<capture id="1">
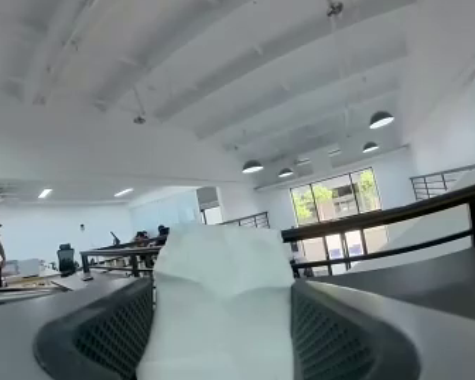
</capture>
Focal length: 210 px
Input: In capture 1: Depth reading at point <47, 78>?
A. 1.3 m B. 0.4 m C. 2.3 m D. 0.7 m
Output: C. 2.3 m
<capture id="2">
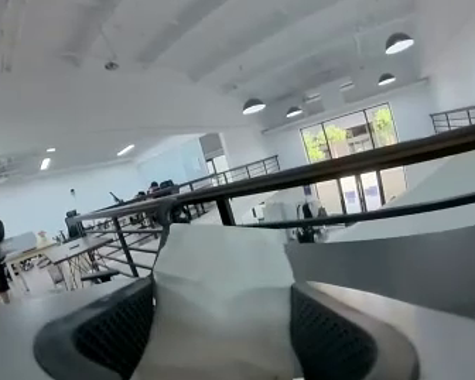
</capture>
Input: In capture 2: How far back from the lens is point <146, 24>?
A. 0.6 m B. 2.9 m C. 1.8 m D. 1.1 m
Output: B. 2.9 m
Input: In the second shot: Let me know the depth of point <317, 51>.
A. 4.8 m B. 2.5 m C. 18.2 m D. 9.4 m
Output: A. 4.8 m
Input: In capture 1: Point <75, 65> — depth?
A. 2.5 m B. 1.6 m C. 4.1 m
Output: A. 2.5 m
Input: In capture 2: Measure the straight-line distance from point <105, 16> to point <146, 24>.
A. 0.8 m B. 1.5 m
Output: A. 0.8 m
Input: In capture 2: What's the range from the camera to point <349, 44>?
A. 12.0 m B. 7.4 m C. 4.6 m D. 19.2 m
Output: C. 4.6 m
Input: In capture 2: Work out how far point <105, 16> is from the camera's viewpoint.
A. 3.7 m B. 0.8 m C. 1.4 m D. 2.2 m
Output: D. 2.2 m
